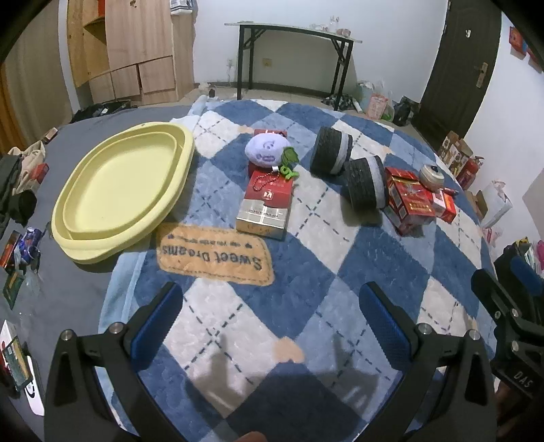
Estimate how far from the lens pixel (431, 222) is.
25.7 centimetres
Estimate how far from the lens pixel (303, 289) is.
20.4 centimetres
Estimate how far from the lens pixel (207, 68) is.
152.3 centimetres
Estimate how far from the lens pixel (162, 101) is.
143.3 centimetres
